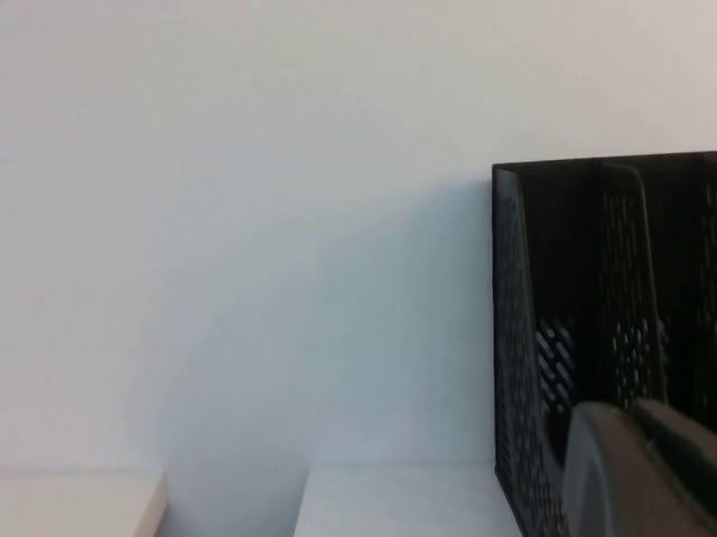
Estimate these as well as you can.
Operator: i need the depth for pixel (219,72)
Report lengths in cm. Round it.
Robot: Maybe 58 cm.
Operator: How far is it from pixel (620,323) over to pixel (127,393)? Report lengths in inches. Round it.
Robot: 17 in or so.
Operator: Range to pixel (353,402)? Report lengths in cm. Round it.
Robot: Somewhere near 64 cm.
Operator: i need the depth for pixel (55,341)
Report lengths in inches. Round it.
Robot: Its depth is about 25 in.
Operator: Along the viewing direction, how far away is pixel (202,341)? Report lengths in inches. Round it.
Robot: That's 25 in.
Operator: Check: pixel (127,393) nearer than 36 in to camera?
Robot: Yes.
